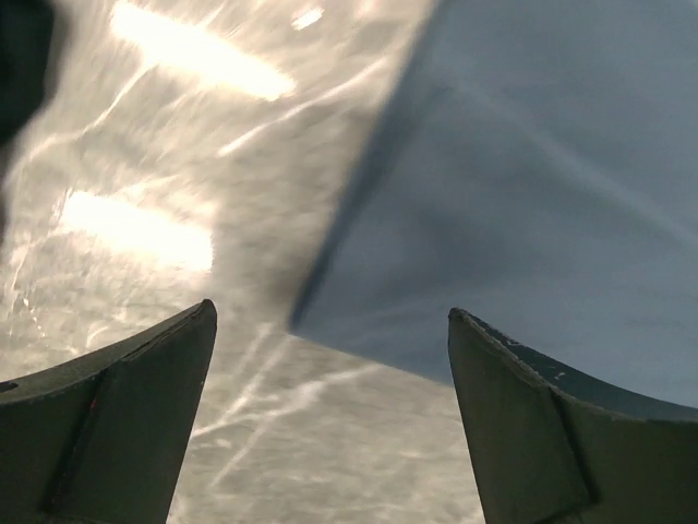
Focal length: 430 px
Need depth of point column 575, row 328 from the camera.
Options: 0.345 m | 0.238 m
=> 0.238 m
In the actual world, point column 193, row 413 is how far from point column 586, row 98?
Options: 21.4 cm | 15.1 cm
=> 21.4 cm
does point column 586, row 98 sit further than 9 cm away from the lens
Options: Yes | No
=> Yes
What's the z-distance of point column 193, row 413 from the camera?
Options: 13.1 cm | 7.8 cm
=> 13.1 cm
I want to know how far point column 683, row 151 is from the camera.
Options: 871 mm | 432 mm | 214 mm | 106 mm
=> 214 mm
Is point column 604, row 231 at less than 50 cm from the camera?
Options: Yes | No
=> Yes
